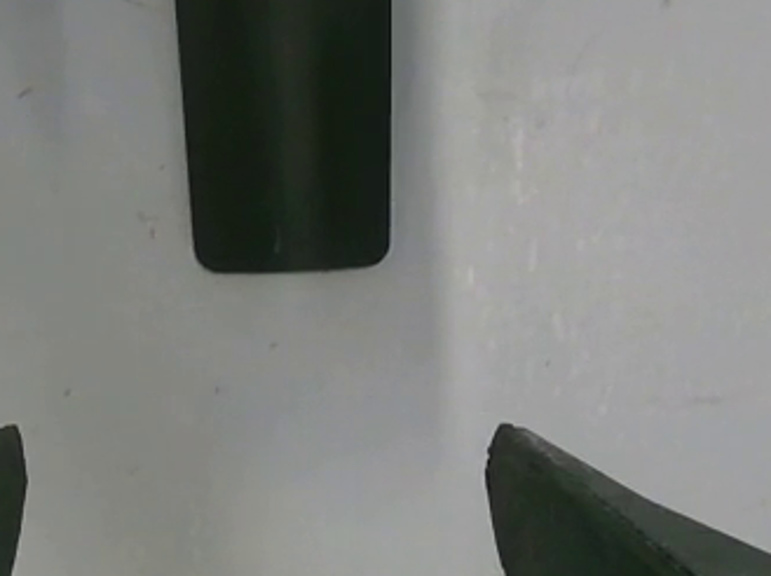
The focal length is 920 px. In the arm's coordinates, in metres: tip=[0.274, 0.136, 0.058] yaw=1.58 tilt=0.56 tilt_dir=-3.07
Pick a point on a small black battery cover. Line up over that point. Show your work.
Small black battery cover: pixel (284, 36)
Going straight down, the gripper lands at: (264, 364)
Offset right in the image ≈ 0.005 m
Offset up in the image ≈ 0.064 m
Image right, in the arm's axes = (cos(yaw), sin(yaw)) = (cos(1.58), sin(1.58)) = (-0.009, 1.000)
Image up, in the arm's axes = (-sin(yaw), cos(yaw)) = (-1.000, -0.009)
Move = offset right × image right + offset up × image up = 0.005 × (-0.009, 1.000) + 0.064 × (-1.000, -0.009) = (-0.064, 0.004) m
New position = tip + move = (0.274, 0.136) + (-0.064, 0.004) = (0.210, 0.140) m
Length of the move = √((-0.064)² + 0.004²) = 0.064 m
Lined up to begin with (within 0.02 m)? 0.064 ≥ 0.02, so no
